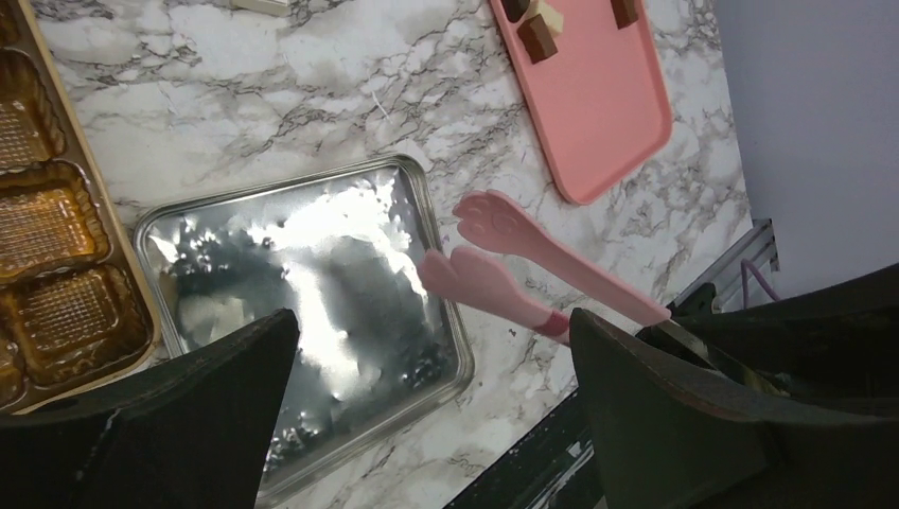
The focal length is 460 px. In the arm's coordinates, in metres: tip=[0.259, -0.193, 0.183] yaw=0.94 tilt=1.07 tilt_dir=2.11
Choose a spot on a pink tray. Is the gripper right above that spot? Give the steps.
Pink tray: pixel (594, 89)
Going straight down, the gripper lands at: (281, 304)
Offset right in the image ≈ 0.301 m
Offset up in the image ≈ 0.212 m
Image right, in the arm's axes = (cos(yaw), sin(yaw)) = (cos(0.94), sin(0.94)) = (0.590, 0.808)
Image up, in the arm's axes = (-sin(yaw), cos(yaw)) = (-0.808, 0.590)
Move = offset right · image right + offset up · image up = 0.301 · (0.590, 0.808) + 0.212 · (-0.808, 0.590) = (0.006, 0.368) m
Goal = tip + move = (0.259, -0.193) + (0.006, 0.368) = (0.265, 0.175) m
Length of the move = √(0.006² + 0.368²) = 0.368 m
Lined up (within 0.02 m)? 0.368 ≥ 0.02, so no
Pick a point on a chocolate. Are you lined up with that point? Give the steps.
Chocolate: pixel (534, 34)
Going straight down, the gripper lands at: (281, 304)
Offset right in the image ≈ 0.199 m
Offset up in the image ≈ 0.228 m
Image right, in the arm's axes = (cos(yaw), sin(yaw)) = (cos(0.94), sin(0.94)) = (0.590, 0.808)
Image up, in the arm's axes = (-sin(yaw), cos(yaw)) = (-0.808, 0.590)
Move = offset right · image right + offset up · image up = 0.199 · (0.590, 0.808) + 0.228 · (-0.808, 0.590) = (-0.067, 0.295) m
Goal = tip + move = (0.259, -0.193) + (-0.067, 0.295) = (0.192, 0.102) m
Length of the move = √((-0.067)² + 0.295²) = 0.303 m
Lined up (within 0.02 m)? 0.303 ≥ 0.02, so no
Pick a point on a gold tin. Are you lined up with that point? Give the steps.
Gold tin: pixel (80, 313)
Going straight down, the gripper lands at: (281, 304)
Offset right in the image ≈ -0.098 m
Offset up in the image ≈ -0.003 m
Image right, in the arm's axes = (cos(yaw), sin(yaw)) = (cos(0.94), sin(0.94)) = (0.590, 0.808)
Image up, in the arm's axes = (-sin(yaw), cos(yaw)) = (-0.808, 0.590)
Move = offset right · image right + offset up · image up = -0.098 · (0.590, 0.808) + (-0.003) · (-0.808, 0.590) = (-0.055, -0.081) m
Goal = tip + move = (0.259, -0.193) + (-0.055, -0.081) = (0.204, -0.274) m
Length of the move = √((-0.055)² + (-0.081)²) = 0.098 m
Lined up (within 0.02 m)? 0.098 ≥ 0.02, so no
